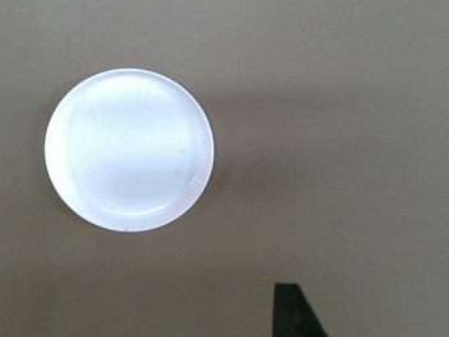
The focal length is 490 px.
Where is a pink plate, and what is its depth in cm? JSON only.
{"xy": [127, 150], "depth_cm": 55.2}
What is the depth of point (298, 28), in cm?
53.2
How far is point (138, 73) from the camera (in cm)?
52.7
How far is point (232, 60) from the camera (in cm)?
53.8
